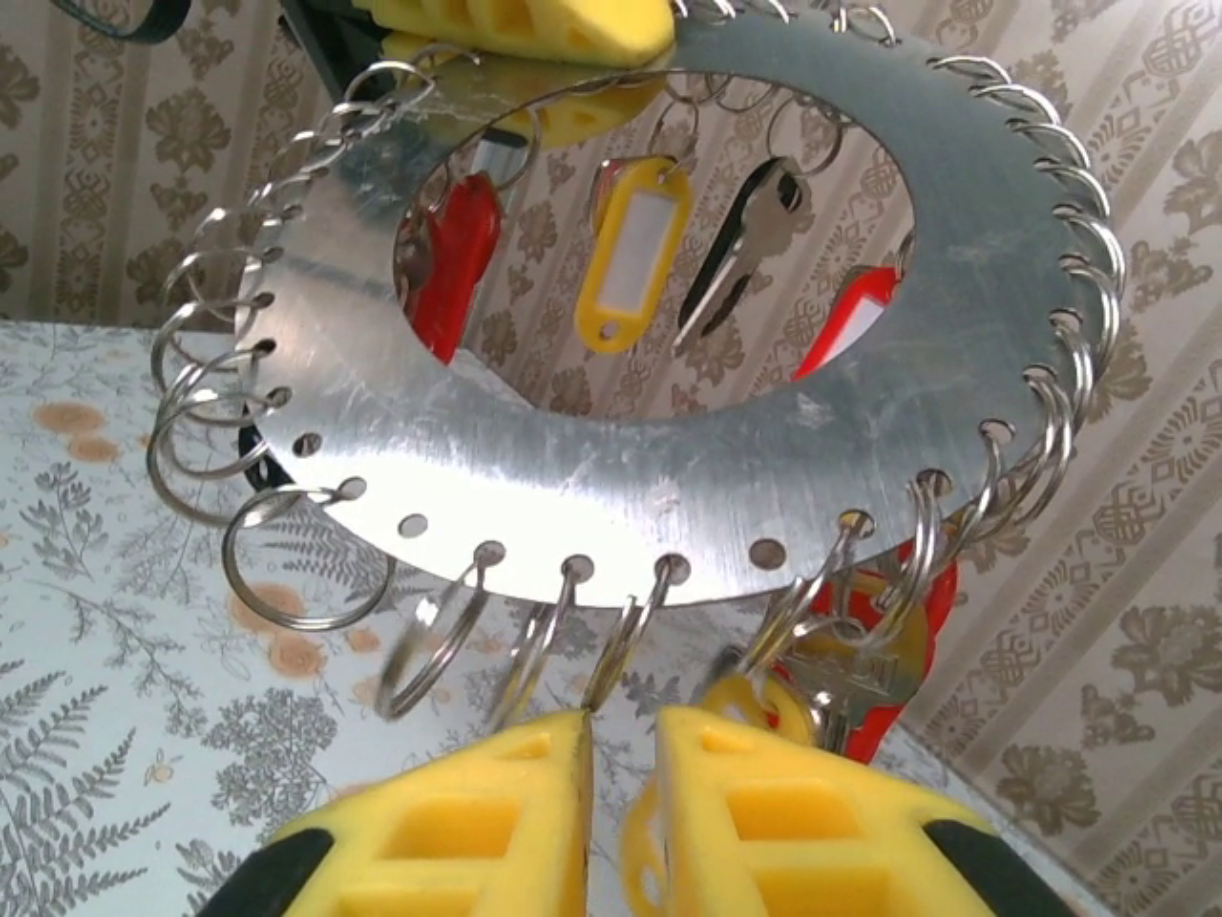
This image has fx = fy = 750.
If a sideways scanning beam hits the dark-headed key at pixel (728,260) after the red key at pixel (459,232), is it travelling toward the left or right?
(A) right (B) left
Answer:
A
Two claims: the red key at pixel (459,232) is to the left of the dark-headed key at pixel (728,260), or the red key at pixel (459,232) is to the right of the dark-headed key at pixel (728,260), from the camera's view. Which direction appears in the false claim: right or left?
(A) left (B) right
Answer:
B
